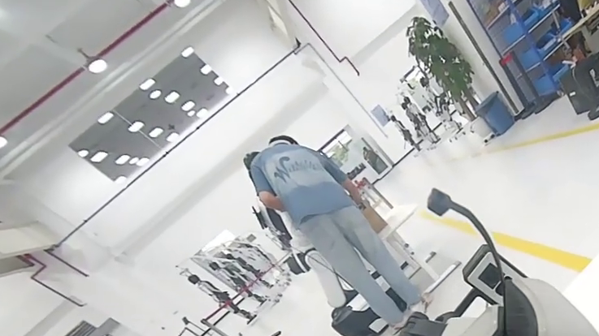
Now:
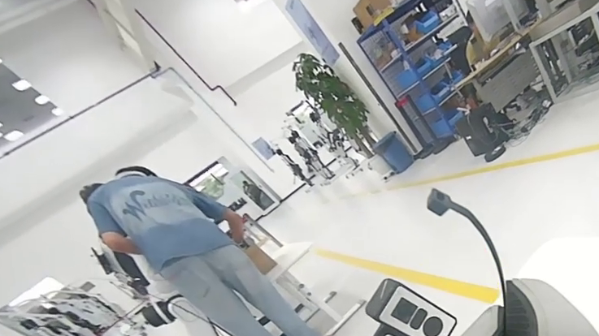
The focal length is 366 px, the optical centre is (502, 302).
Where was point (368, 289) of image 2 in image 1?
[465, 251]
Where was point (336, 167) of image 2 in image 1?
[441, 131]
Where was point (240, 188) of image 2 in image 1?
[360, 154]
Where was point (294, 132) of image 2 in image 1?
[406, 98]
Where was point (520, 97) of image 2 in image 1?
out of view
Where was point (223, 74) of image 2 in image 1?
[349, 45]
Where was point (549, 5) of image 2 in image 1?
out of view
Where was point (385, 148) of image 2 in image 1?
[487, 109]
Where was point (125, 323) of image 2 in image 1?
[276, 269]
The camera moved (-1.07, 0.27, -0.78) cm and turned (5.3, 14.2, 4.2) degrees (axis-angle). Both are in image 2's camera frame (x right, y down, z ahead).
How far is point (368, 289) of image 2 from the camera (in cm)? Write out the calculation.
Same point in image 1: (465, 251)
Lens distortion: small
Without the rotation = (465, 251) rotated by (-5.3, -14.2, -4.2) degrees = (367, 290)
Shift in x = 367 - 368 = -1 px, too small to triangulate
Depth by eye ~ 310.9 cm
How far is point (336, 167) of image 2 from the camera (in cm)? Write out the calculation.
Same point in image 1: (441, 131)
Lens distortion: small
Without the rotation = (441, 131) rotated by (-5.3, -14.2, -4.2) degrees = (334, 168)
Shift in x = 334 - 336 = -2 px, too small to triangulate
Depth by eye ~ 627.6 cm
